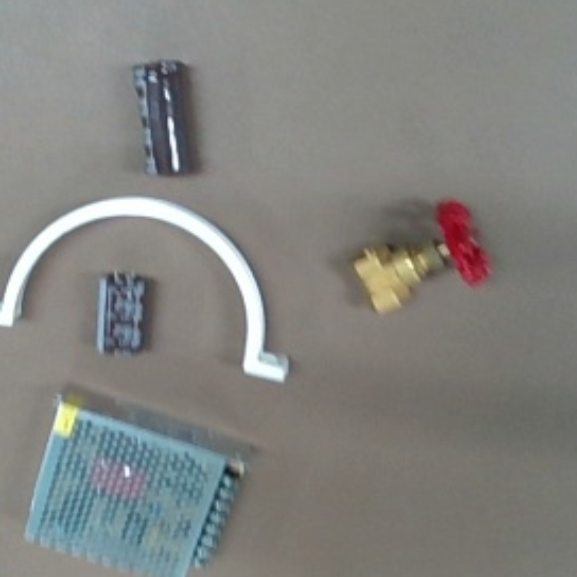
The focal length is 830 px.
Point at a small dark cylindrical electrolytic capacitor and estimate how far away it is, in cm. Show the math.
Position in the image: (162, 83)
Endpoints: (158, 62), (172, 174)
Apparent span = √((172 - 158)² + (174 - 62)²) = 113 px
Physical span ≈ 6.2 cm
Depth = focal length × physical span / apparent span = 830 × 6.2 / 113 = 45.5 cm
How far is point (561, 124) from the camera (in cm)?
47.7
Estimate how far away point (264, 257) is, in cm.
51.3
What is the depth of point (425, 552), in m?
0.57
